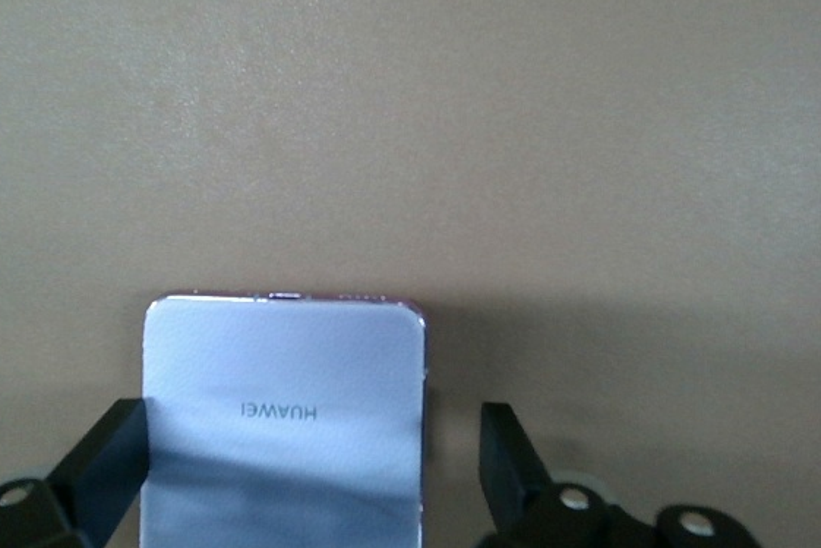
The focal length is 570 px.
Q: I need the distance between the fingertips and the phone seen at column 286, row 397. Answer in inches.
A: 1.0 inches
